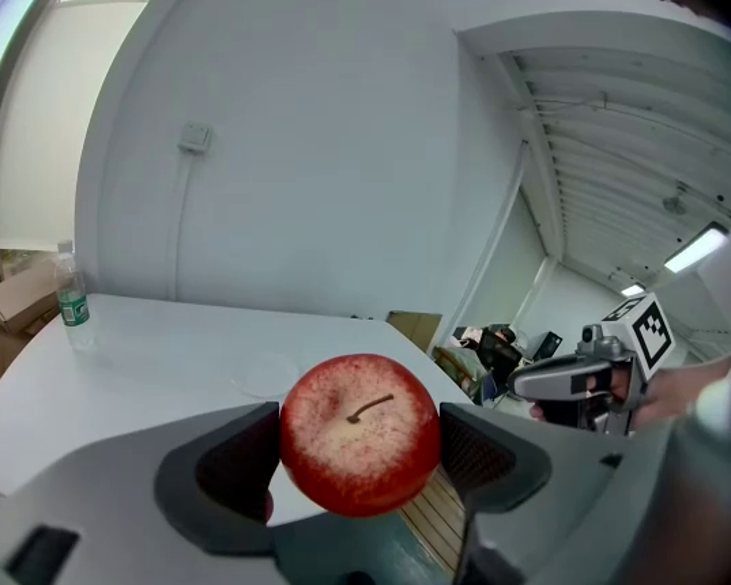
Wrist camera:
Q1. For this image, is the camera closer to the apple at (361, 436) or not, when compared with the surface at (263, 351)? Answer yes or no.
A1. yes

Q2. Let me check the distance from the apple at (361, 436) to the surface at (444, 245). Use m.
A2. Straight line: 1.307 meters.

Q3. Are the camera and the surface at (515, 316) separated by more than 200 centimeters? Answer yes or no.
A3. yes

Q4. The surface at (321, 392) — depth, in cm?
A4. Roughly 8.6 centimeters from the viewpoint.

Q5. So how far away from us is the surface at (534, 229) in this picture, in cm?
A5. That's 277.1 centimeters.

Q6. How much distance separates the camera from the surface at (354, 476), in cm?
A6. It's about 6.3 centimeters away.

